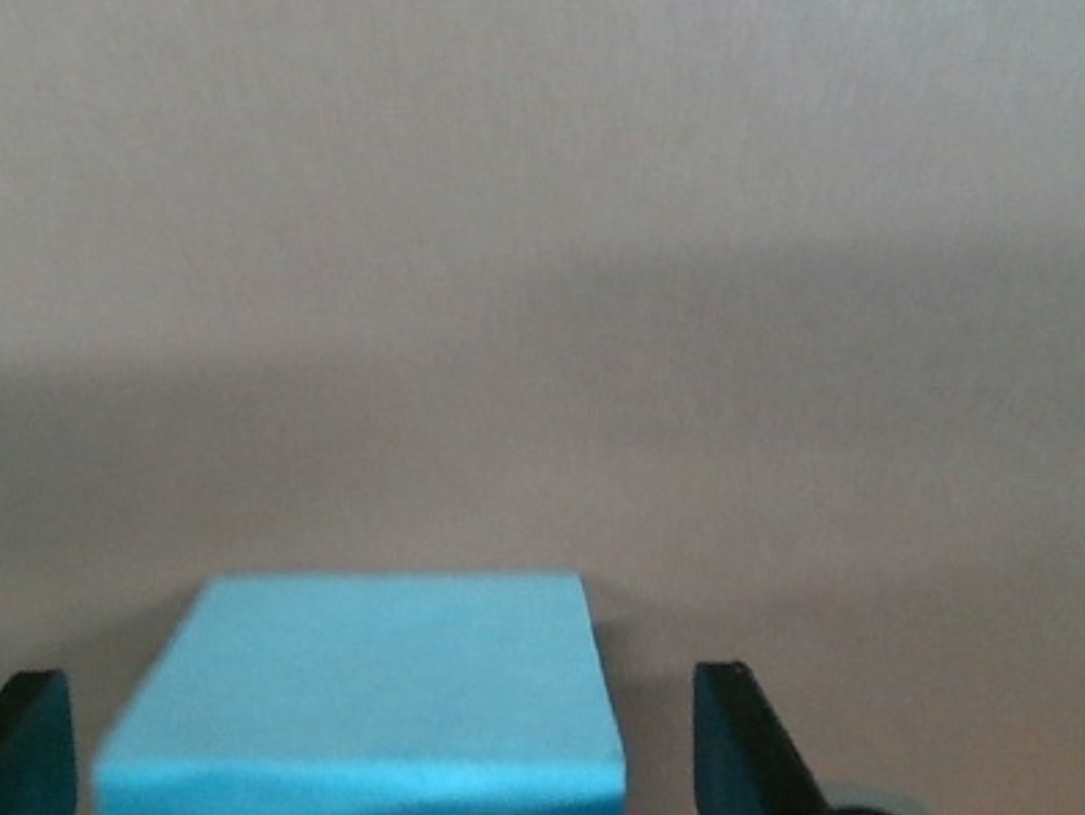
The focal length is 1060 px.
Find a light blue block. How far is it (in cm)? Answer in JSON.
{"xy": [351, 761], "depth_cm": 12.2}
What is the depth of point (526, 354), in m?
0.17
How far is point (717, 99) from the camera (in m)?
0.17
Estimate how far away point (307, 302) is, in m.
0.17
